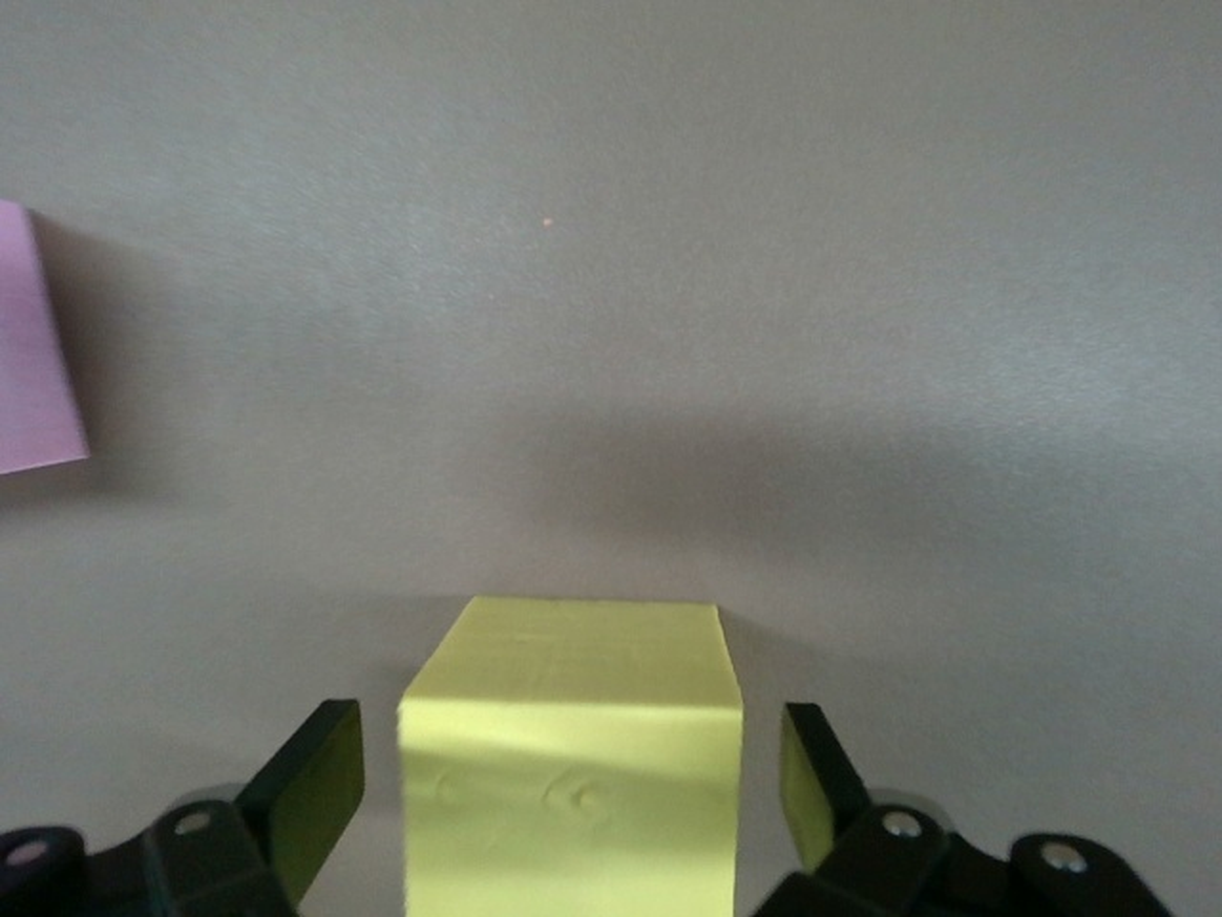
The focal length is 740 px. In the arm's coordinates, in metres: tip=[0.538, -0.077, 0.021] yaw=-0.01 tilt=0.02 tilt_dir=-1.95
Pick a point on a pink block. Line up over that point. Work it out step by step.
Pink block: at (41, 421)
Spot straight below the gripper: (570, 746)
Offset right in the image ~ -0.125 m
Offset up in the image ~ 0.074 m
Image right, in the arm's axes = (cos(yaw), sin(yaw)) = (cos(-0.01), sin(-0.01)) = (1.000, -0.010)
Image up, in the arm's axes = (-sin(yaw), cos(yaw)) = (0.010, 1.000)
Move = offset right * image right + offset up * image up = -0.125 * (1.000, -0.010) + 0.074 * (0.010, 1.000) = (-0.124, 0.075) m
New position = tip + move = (0.538, -0.077) + (-0.124, 0.075) = (0.414, -0.002) m
Length of the move = sqrt((-0.124)**2 + 0.075**2) = 0.145 m
Lined up before the move (within 0.02 m)? 0.145 >= 0.02, so no
